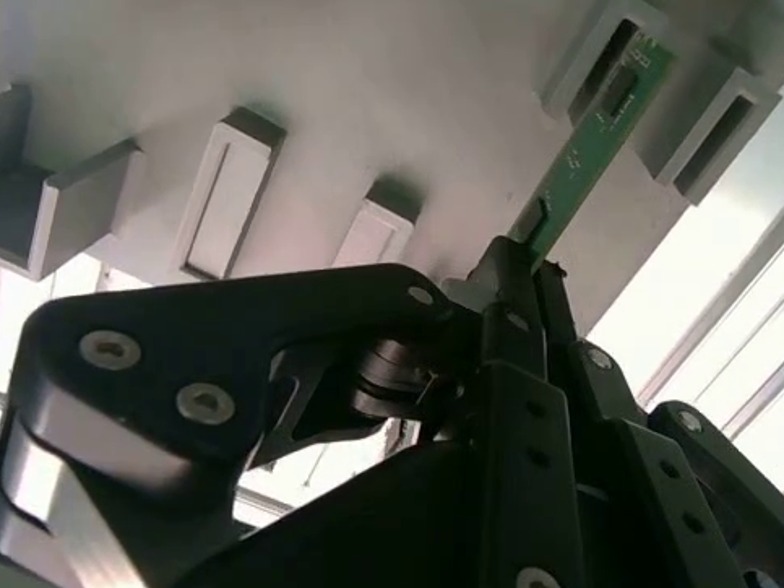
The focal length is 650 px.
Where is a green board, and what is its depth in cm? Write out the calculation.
Location: (628, 90)
Edge pixels: (529, 243), (657, 44)
Size in the image = sqrt((657 - 529)^2 + (243 - 44)^2) = 237 px
True size ≈ 5.4 cm
Distance = focal length * true size / size in the image = 650 * 5.4 / 237 = 14.8 cm
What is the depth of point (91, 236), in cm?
20.1
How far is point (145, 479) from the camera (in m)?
0.070
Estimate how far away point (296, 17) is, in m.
0.178
